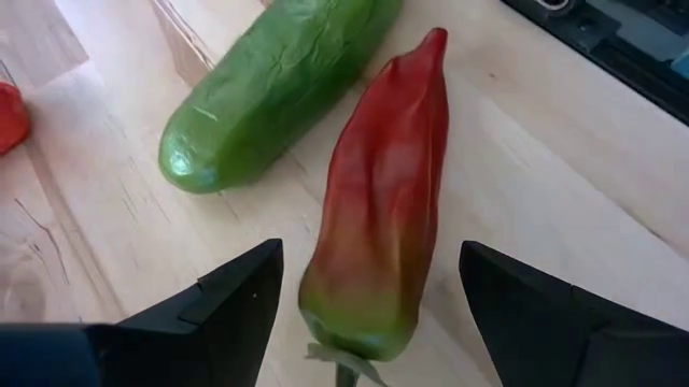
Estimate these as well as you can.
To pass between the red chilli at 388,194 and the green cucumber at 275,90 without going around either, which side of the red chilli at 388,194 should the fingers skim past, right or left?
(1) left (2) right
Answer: (1) left
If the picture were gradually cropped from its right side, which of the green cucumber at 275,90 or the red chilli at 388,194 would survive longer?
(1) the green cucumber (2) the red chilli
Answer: (1) the green cucumber
